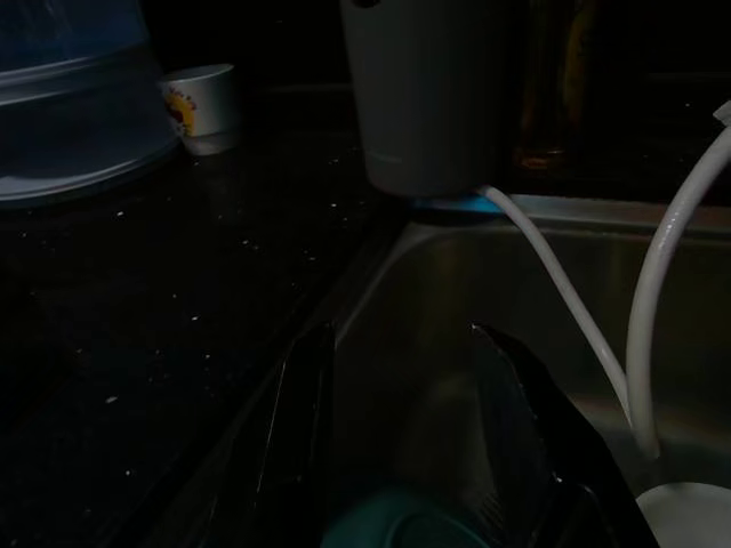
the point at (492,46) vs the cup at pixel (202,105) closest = The point at (492,46)
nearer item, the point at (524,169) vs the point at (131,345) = The point at (131,345)
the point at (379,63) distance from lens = 31.5cm
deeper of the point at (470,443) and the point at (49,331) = The point at (470,443)
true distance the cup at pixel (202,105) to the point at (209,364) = 34.9cm
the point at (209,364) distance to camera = 23.5cm
